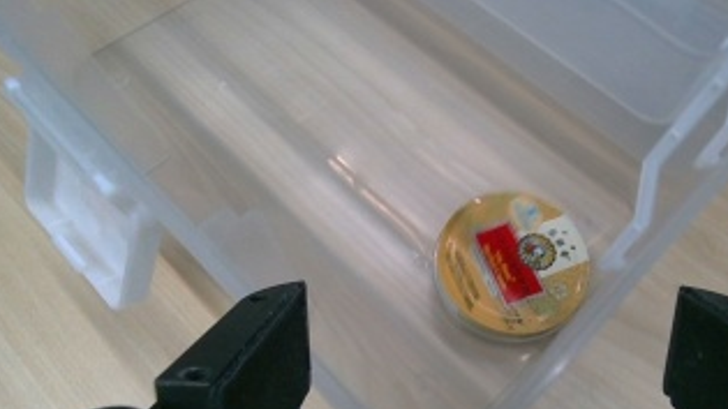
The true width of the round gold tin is 6.9 cm.
